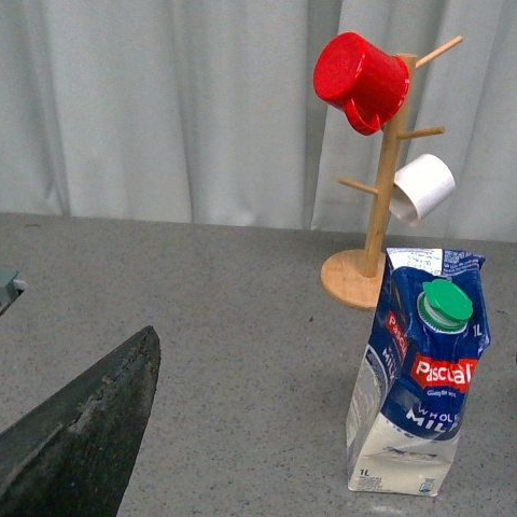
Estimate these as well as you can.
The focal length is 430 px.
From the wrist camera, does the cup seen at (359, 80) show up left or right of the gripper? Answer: right
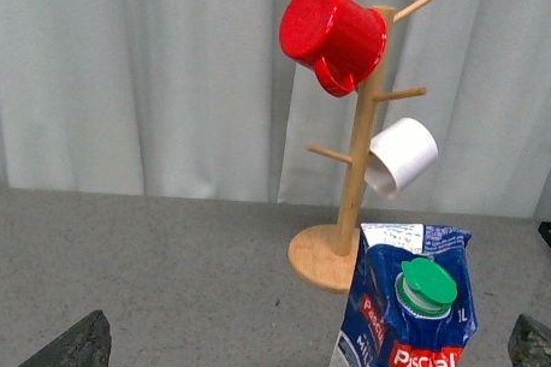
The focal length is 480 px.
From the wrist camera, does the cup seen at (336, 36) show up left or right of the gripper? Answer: right
